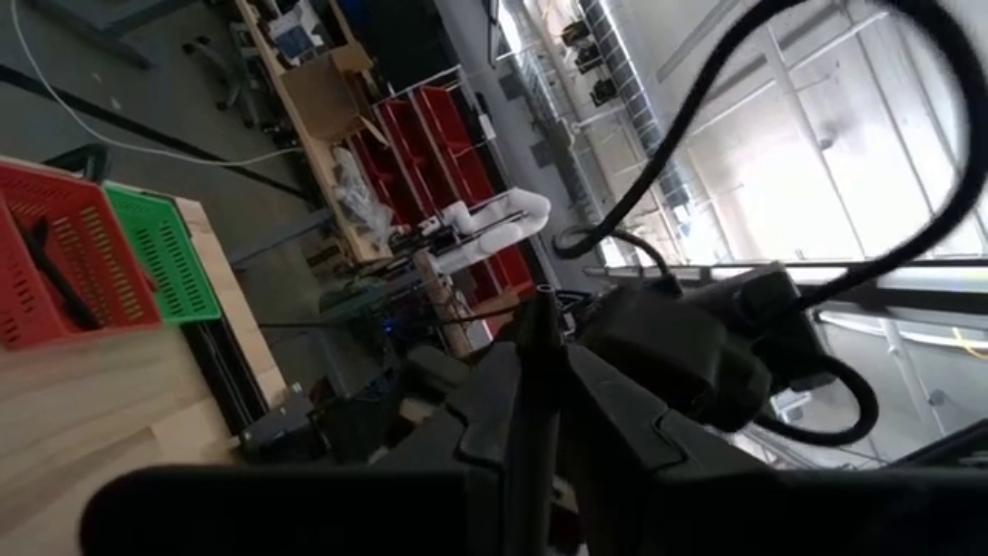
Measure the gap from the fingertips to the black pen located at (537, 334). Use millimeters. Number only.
12
